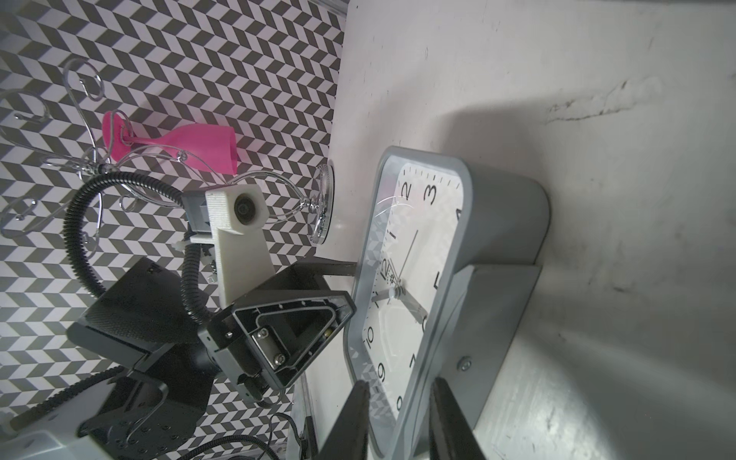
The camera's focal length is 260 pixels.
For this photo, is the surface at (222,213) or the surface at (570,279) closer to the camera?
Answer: the surface at (570,279)
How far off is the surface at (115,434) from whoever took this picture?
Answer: 20.4 cm
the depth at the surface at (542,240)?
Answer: 9.9 cm
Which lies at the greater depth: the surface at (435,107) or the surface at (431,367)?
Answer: the surface at (435,107)
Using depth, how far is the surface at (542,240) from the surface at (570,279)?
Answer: 1.5 cm
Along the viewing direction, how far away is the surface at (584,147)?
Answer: 9.0 cm
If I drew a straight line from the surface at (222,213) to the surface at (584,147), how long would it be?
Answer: 20.2 cm
